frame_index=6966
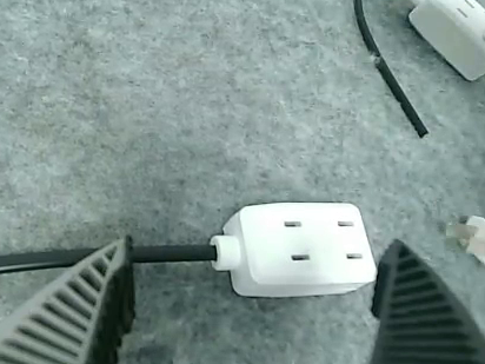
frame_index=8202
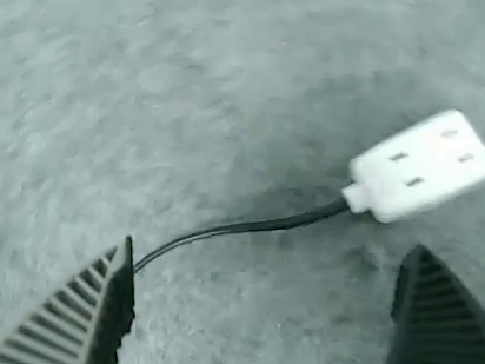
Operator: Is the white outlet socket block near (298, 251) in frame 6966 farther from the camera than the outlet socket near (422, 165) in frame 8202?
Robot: no
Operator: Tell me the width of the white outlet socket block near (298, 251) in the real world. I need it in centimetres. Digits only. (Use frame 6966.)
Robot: 3.2
